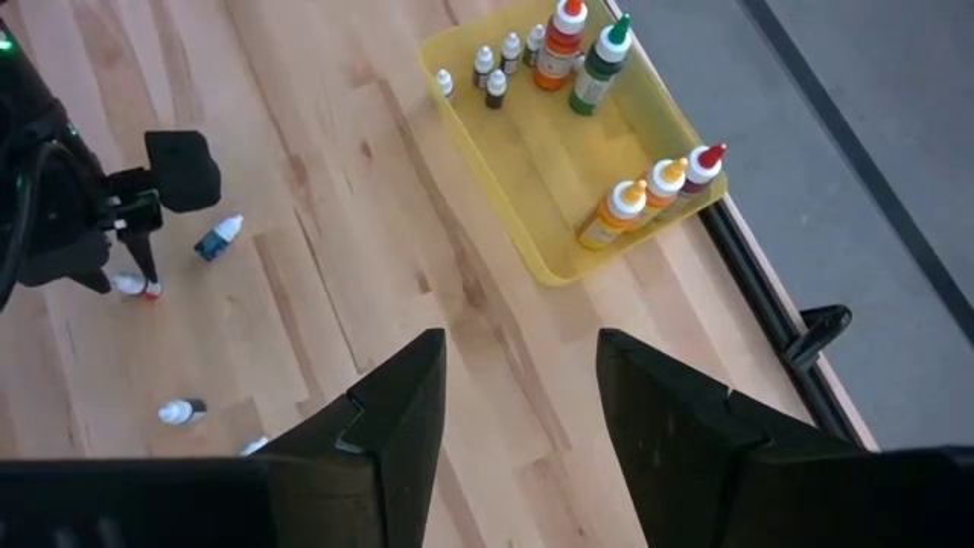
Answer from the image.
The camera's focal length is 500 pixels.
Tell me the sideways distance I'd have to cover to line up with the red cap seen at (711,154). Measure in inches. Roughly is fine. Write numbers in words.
Right: seven inches

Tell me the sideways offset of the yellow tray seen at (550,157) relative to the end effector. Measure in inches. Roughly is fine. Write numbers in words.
Right: two inches

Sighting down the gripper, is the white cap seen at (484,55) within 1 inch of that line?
No

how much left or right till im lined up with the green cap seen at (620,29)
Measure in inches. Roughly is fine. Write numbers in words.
Right: four inches

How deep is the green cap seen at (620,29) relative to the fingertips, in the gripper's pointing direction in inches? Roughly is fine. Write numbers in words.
Fourteen inches

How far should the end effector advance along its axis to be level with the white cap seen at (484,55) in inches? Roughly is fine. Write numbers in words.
Sixteen inches

